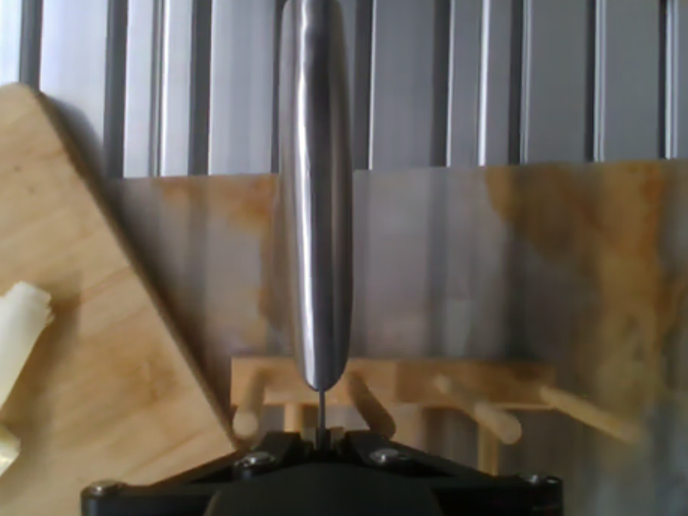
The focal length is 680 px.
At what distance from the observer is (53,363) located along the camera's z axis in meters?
0.300

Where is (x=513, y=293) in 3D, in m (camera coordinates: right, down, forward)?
(0.085, 0.018, 0.342)

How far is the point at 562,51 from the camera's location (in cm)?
34.9

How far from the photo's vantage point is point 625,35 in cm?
35.2

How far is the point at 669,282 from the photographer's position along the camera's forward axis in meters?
0.350

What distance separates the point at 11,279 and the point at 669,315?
318mm

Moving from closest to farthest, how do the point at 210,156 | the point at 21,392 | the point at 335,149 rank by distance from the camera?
the point at 335,149
the point at 21,392
the point at 210,156

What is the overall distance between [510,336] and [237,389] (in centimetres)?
13.7

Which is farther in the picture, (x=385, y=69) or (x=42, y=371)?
(x=385, y=69)

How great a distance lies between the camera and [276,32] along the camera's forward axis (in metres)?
0.333

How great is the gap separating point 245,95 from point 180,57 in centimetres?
3.6

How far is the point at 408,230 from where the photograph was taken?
33.8cm

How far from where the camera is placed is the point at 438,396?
1.063ft

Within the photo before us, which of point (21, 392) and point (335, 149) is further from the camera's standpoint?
point (21, 392)

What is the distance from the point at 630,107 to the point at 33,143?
0.291 meters

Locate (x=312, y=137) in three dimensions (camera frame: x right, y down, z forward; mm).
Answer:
(-7, -26, 145)

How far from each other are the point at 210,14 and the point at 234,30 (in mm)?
14

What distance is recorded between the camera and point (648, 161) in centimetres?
35.0

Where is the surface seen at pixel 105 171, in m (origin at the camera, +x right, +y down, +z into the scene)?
(-0.114, -0.041, 0.324)

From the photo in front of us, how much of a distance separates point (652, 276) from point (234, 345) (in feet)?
0.703

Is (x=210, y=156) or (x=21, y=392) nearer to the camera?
(x=21, y=392)

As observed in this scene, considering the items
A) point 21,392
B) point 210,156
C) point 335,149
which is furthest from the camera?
point 210,156

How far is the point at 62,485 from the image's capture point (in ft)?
0.986
